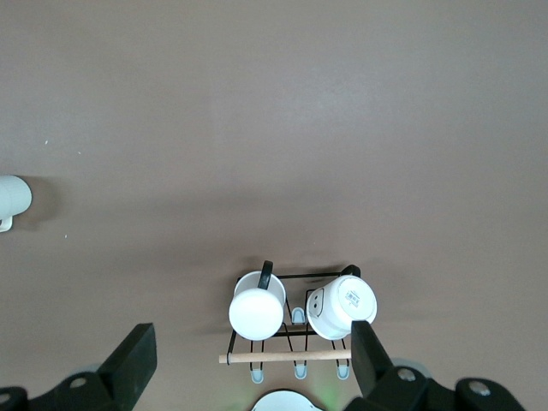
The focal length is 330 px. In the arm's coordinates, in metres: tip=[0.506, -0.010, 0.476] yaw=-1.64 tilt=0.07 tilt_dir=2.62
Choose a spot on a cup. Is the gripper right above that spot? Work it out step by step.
Cup: pixel (347, 300)
Spot straight below the gripper: (275, 192)
Error right in the picture ≈ 0.114 m
Error up in the picture ≈ -0.153 m
Picture right, in the arm's axes = (cos(yaw), sin(yaw)) = (cos(-1.64), sin(-1.64)) = (-0.069, -0.998)
Picture up, in the arm's axes = (-sin(yaw), cos(yaw)) = (0.998, -0.069)
Move = error right * picture right + error up * picture up = 0.114 * (-0.069, -0.998) + (-0.153) * (0.998, -0.069) = (-0.161, -0.103) m
Goal = tip + move = (0.506, -0.010) + (-0.161, -0.103) = (0.345, -0.113) m
Length of the move = sqrt((-0.161)^2 + (-0.103)^2) = 0.191 m
Lined up (within 0.02 m)? 0.191 >= 0.02, so no
